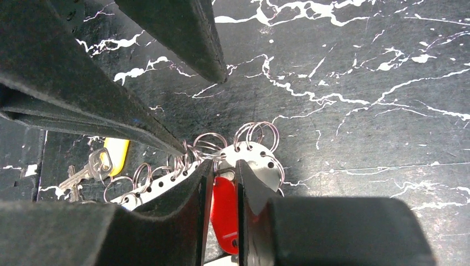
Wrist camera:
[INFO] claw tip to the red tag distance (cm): 3.0
